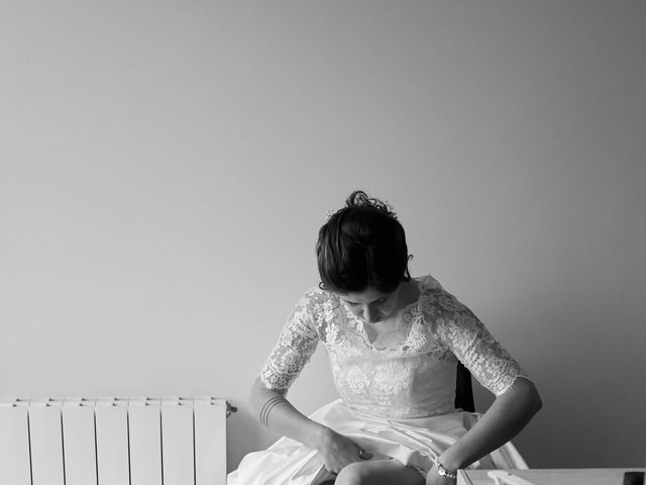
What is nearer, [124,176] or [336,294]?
[336,294]

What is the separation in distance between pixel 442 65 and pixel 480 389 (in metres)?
1.09

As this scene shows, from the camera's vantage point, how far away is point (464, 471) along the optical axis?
4.43ft

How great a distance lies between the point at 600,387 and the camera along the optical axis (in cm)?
250

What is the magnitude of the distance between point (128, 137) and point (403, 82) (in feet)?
2.95

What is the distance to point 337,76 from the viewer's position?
230 centimetres

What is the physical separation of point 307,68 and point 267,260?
0.63m

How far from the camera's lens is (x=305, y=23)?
2279 millimetres

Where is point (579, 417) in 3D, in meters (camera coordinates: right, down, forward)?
(0.90, 0.61, 2.50)

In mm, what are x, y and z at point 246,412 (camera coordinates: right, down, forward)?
(-255, 570, 2396)

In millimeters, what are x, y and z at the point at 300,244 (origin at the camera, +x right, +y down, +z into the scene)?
(-75, 5, 2352)

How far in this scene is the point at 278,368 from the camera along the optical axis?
196 centimetres

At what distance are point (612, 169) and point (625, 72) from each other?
1.06ft

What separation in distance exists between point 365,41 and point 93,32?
2.81ft

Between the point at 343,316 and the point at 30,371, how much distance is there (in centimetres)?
110

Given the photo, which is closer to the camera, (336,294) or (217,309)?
(336,294)

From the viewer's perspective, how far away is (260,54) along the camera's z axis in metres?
2.28

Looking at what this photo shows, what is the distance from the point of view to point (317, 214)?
92.4 inches

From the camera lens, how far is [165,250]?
2.31 meters

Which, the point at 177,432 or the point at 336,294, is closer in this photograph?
the point at 336,294

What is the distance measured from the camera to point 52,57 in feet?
7.31
